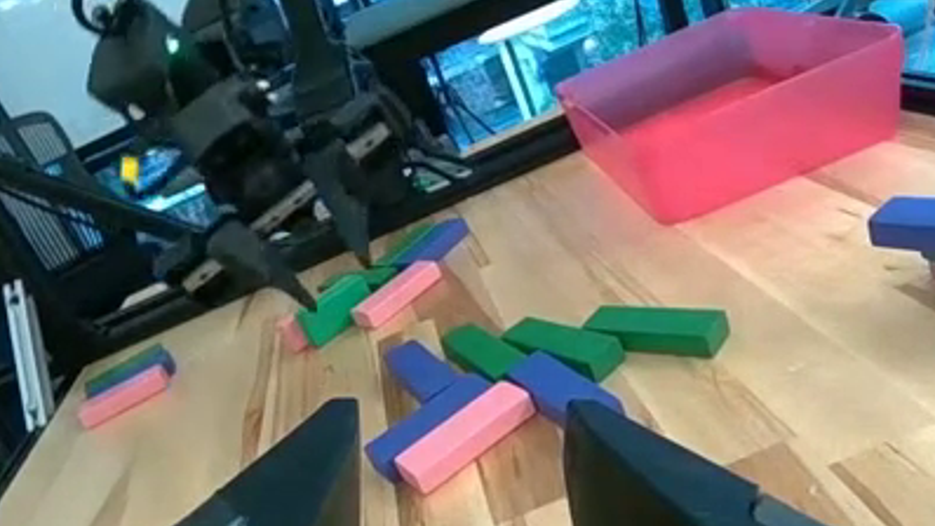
**A curtain drawn across the picture starting from the right side would cover which first, the pink block at (x=499, y=412) or the green block at (x=677, y=332)?
A) the pink block
B) the green block**
B

**Scanning the image column by column from right to left, which do you reach first, the green block at (x=677, y=332) or the pink block at (x=499, y=412)?
A) the pink block
B) the green block**
B

